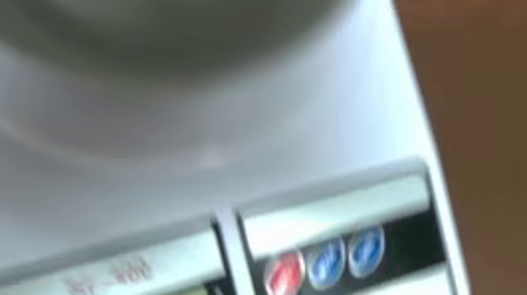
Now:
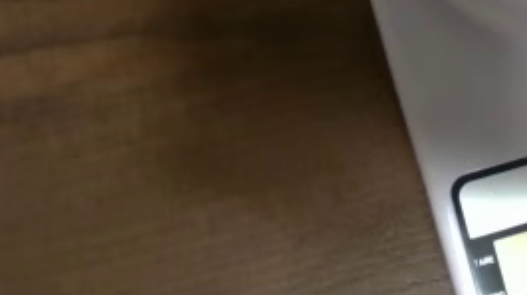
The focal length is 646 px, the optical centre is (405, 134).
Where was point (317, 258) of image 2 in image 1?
out of view
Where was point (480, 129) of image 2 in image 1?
[13, 237]
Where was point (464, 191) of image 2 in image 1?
out of view
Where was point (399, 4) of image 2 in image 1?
out of view
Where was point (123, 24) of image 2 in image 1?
out of view
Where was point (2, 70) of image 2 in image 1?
out of view
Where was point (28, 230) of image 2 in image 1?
out of view
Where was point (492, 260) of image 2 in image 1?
out of view
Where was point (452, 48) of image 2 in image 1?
out of view
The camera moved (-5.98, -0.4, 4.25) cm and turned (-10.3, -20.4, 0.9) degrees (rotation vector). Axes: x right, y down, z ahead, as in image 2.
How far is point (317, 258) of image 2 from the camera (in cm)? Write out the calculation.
In image 1: out of view, so can't triangulate
Depth by eye ≈ 18.9 cm
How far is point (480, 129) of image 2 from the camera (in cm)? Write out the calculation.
In image 1: (13, 237)
Lens distortion: small
With the camera's turn undone = (13, 237) rotated by (10.3, 20.4, -0.9) degrees = (285, 117)
Disparity in x = 285 - 480 = -195 px
Pixels from centre = 285 - 405 = -120 px
Depth = (focal length · move right - pixels from centre · move ahead) / disparity = (646 · (-5.98) - (-120) · 4.25) / (-195) = (-3863.08 - (-510)) / (-195) = -3353.08 / (-195) = 17.2 cm
